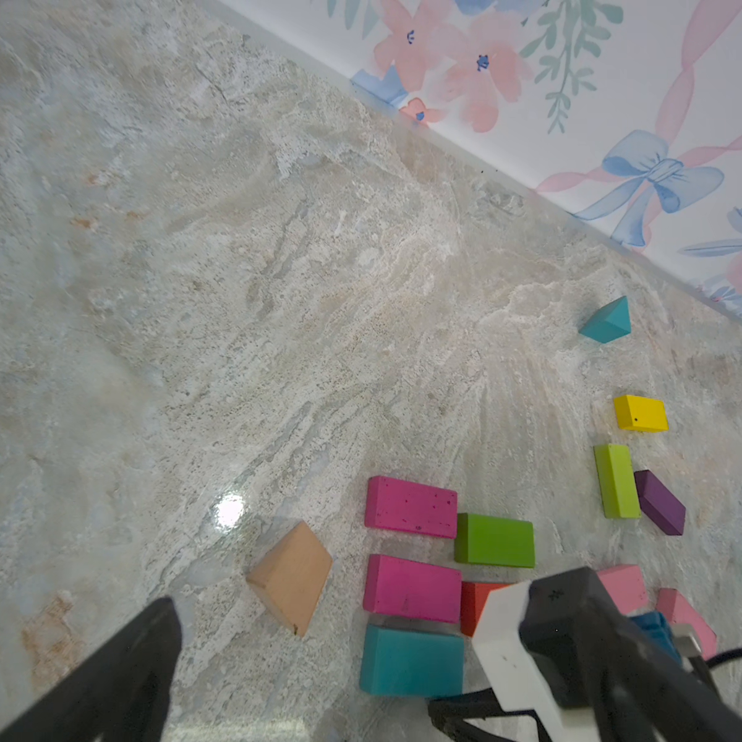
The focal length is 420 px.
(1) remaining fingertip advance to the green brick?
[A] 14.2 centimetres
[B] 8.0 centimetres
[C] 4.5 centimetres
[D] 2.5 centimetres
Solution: A
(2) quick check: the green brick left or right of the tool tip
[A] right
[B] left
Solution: A
